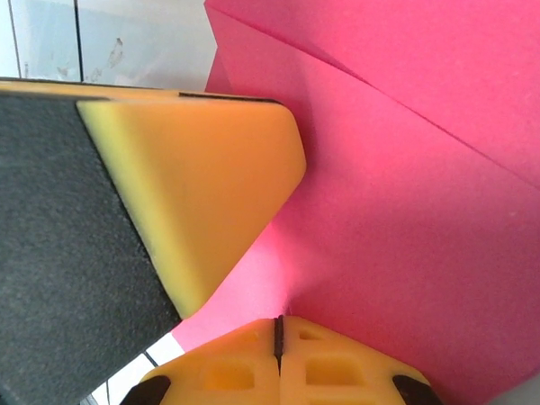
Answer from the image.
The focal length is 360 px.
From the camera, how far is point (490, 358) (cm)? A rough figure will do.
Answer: approximately 6 centimeters
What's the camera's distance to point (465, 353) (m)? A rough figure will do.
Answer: approximately 0.06 meters
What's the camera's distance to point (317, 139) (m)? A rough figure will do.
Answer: approximately 0.08 meters
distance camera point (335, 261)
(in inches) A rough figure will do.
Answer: approximately 3 inches
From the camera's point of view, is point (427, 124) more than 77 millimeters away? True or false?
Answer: false
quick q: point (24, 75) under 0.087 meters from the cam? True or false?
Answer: false
